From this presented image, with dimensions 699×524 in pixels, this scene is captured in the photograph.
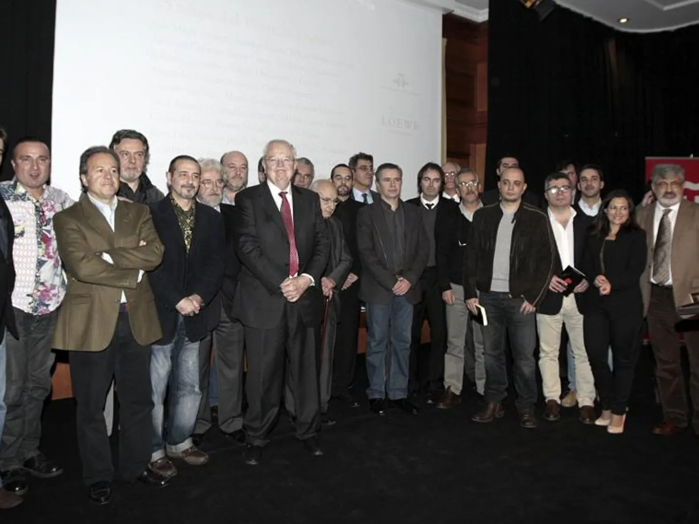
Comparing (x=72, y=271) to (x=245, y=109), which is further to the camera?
(x=245, y=109)

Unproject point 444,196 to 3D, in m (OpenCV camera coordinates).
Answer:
(0.73, -0.51, 4.66)

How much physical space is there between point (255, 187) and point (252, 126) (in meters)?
1.82

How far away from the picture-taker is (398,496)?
2725 mm

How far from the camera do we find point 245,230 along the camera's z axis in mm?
3124

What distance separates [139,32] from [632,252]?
3.61 m

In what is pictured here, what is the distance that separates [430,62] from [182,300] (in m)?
4.52

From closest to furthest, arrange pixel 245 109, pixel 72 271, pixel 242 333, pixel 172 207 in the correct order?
pixel 72 271 < pixel 172 207 < pixel 242 333 < pixel 245 109

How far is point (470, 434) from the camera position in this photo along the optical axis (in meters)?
3.63

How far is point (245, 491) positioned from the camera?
2717 millimetres

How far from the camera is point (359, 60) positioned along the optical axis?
18.5 feet

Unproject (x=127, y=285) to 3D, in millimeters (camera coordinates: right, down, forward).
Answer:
(-973, 103, 2535)

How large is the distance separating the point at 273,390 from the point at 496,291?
1.57 m

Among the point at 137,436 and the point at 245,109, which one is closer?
the point at 137,436

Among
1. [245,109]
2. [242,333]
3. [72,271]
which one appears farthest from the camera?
[245,109]

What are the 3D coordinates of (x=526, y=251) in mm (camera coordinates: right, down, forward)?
(1080, -64, 3728)

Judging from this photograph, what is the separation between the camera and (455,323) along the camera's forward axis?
14.0 ft

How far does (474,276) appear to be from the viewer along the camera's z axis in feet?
12.8

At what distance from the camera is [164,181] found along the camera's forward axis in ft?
14.5

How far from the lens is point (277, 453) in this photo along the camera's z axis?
322 centimetres

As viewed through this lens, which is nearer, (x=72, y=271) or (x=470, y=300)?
(x=72, y=271)

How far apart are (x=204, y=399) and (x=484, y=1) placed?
527 cm

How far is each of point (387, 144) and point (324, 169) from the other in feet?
2.82
